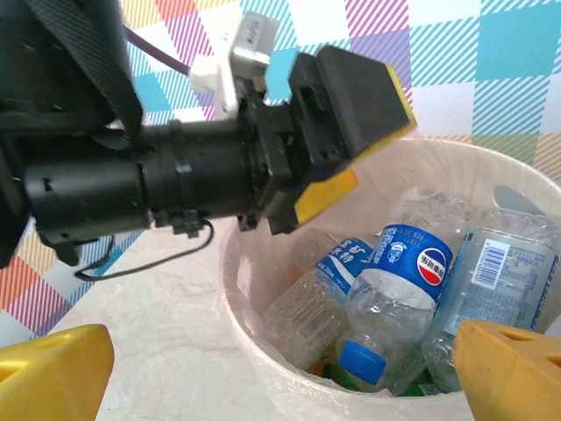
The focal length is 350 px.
Using depth, how far is the Pepsi-labelled bottle at <408, 272> from the surface at <234, 271>?
A) 13.9cm B) 21.9cm C) 34.7cm
A)
What's the length of the vector from the surface at <126, 358> to the surface at <49, 385>?
A) 34.8cm B) 200.9cm C) 62.4cm D) 111.9cm
C)
Camera distance of the surface at <504, 71>?
A) 47.3cm B) 25.1cm
A)
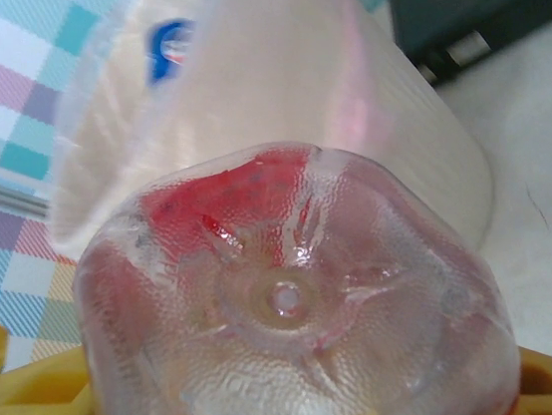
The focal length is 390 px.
Using depth, how far is the surface at <529, 54> from the black case at <483, 9>?
A) 10.2cm B) 6.8cm
B)
What's the length of the vector from the surface at <30, 274> to the surface at <248, 16>?
A) 160.4cm B) 89.6cm
B)
Camera distance of the surface at <529, 54>?
A) 36.6cm B) 66.2cm
A)
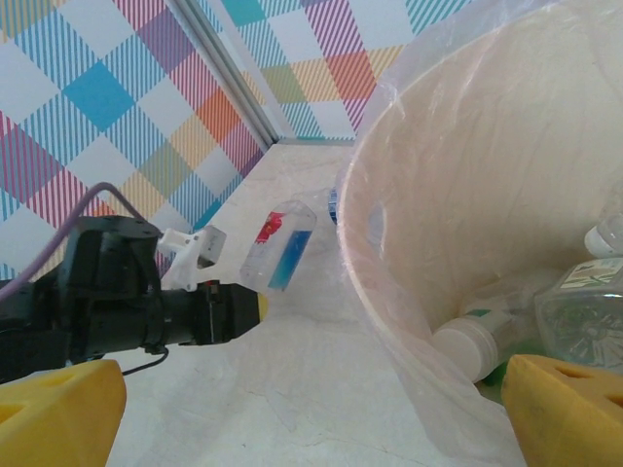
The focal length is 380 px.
Using depth, how far is the surface at <23, 351> from the beige bin at <437, 223>?
A) 32.5cm B) 17.7cm
A)
What's the length of the vector from the surface at <80, 314> to the surface at <411, 34>?
A) 26.0cm B) 55.0cm C) 116.4cm
B)
Camera distance of the beige bin at <437, 223>?
A) 147.3cm B) 29.0cm C) 85.7cm D) 49.8cm
B)
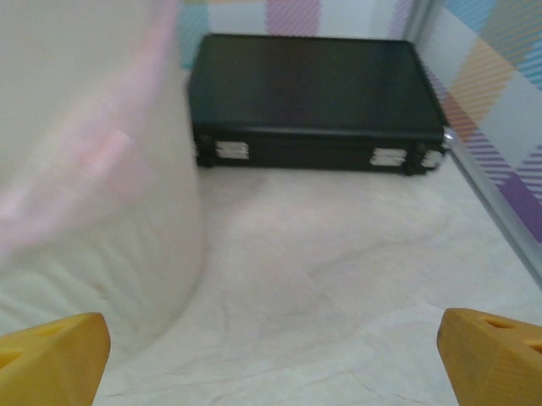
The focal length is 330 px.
Using depth, how far is the surface at <76, 199> from the black case at <305, 85>?
A) 32.6cm B) 16.0cm
A)
What's the length of the vector from the surface at <85, 304> to the surface at <418, 231>?
A) 30.9cm B) 20.2cm C) 8.6cm D) 13.2cm
A)
Camera distance of the surface at <76, 199>?
A) 11.2cm B) 5.7cm
A)
